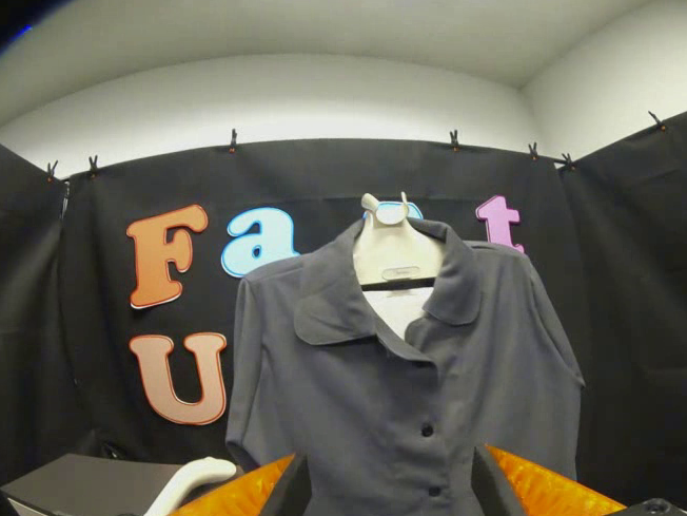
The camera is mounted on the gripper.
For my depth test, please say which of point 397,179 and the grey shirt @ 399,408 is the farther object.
point 397,179

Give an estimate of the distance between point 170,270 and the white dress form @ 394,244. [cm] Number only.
84.2

